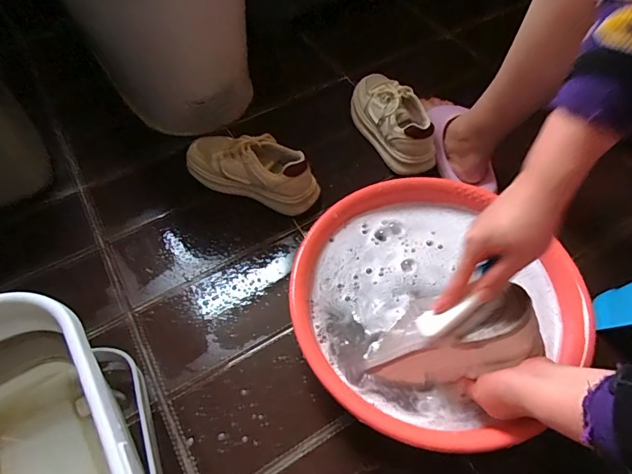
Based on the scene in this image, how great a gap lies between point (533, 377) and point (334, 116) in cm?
67.8

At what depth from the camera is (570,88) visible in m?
0.35

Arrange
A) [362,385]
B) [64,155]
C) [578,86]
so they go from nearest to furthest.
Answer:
[578,86]
[362,385]
[64,155]

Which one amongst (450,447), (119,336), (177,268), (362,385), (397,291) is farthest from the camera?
(177,268)

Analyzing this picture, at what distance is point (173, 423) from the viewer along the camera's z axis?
0.56 m

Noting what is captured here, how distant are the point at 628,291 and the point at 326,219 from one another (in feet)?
1.42

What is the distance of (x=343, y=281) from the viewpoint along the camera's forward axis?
0.57 metres

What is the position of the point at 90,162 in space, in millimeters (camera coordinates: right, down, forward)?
(-453, -151, 845)

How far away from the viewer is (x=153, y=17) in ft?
2.02

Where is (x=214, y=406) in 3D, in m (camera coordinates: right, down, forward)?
(-0.138, 0.230, 0.571)

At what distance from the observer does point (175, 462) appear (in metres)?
0.54

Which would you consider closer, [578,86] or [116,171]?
[578,86]

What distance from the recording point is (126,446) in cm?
38.0

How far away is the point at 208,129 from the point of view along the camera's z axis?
892 millimetres

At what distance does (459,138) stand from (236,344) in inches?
20.01

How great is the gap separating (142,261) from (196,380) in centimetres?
22.9

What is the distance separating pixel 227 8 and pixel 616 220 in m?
0.73

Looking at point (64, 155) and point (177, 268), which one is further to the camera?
point (64, 155)

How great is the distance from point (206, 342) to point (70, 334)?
0.22 meters

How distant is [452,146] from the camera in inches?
29.50

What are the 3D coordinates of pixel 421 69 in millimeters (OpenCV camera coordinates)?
(254, -402, 1009)

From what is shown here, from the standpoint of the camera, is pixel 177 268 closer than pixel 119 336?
No

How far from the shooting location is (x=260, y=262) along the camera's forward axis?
702 millimetres
